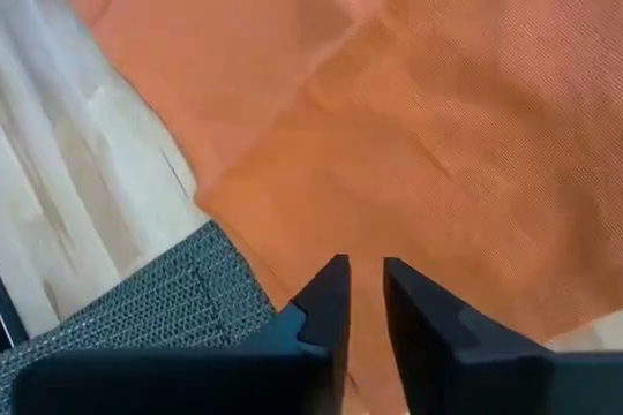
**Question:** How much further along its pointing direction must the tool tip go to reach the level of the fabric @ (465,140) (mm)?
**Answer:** Around 29 millimetres forward.

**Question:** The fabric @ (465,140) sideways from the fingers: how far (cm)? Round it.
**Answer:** 3 centimetres right.

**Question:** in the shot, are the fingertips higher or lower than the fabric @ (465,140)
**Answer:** The fingertips are lower in the shot.

